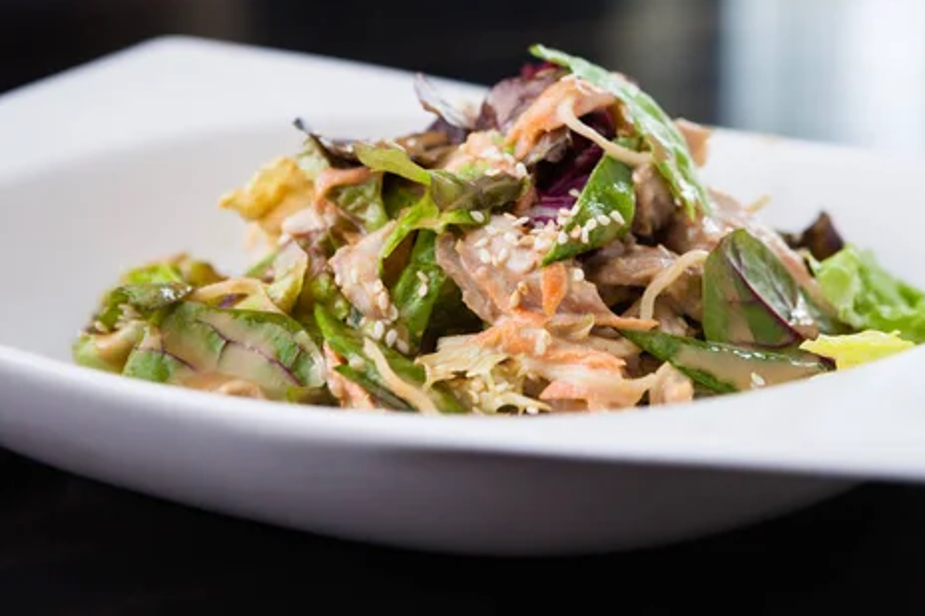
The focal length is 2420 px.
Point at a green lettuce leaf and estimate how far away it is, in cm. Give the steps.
Pixel: (644, 126)
Edge pixels: (537, 44), (708, 210)
Size in the image = sqrt((708 - 537)^2 + (210 - 44)^2) = 238 px
Physical size ≈ 5.0 cm
Distance = focal length * physical size / size in the image = 2420 * 5.0 / 238 = 50.8 cm
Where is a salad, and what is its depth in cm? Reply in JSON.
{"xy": [513, 270], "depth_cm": 47.9}
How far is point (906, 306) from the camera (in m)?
0.538
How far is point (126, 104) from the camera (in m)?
0.638
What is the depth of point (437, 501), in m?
0.415
